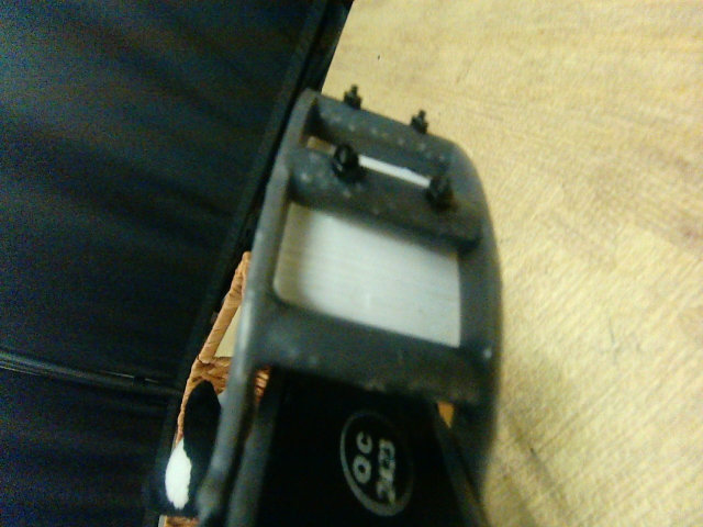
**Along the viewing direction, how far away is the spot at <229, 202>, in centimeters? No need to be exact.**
Approx. 54cm

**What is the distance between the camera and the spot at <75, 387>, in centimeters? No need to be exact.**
Approx. 54cm

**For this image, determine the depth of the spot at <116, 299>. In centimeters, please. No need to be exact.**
Approx. 53cm

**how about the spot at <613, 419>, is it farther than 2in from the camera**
Yes

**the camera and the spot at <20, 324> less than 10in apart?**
No

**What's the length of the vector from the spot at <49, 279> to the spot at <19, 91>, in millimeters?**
Approx. 243mm

